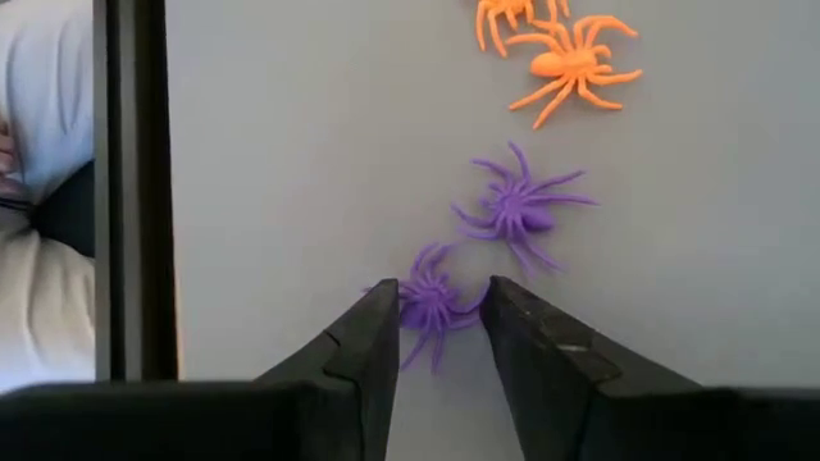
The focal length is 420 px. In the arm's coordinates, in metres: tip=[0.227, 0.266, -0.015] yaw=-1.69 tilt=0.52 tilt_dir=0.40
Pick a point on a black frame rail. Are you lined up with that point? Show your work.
Black frame rail: at (128, 192)
Spot straight below the gripper: (449, 301)
Error right in the image ≈ -0.096 m
Error up in the image ≈ 0.032 m
Image right, in the arm's axes = (cos(yaw), sin(yaw)) = (cos(-1.69), sin(-1.69)) = (-0.119, -0.993)
Image up, in the arm's axes = (-sin(yaw), cos(yaw)) = (0.993, -0.119)
Move = error right * image right + error up * image up = -0.096 * (-0.119, -0.993) + 0.032 * (0.993, -0.119) = (0.043, 0.092) m
Goal = tip + move = (0.227, 0.266) + (0.043, 0.092) = (0.270, 0.358) m
Distance to move = sqrt(0.043^2 + 0.092^2) = 0.102 m
Lined up (within 0.02 m)? 0.102 >= 0.02, so no
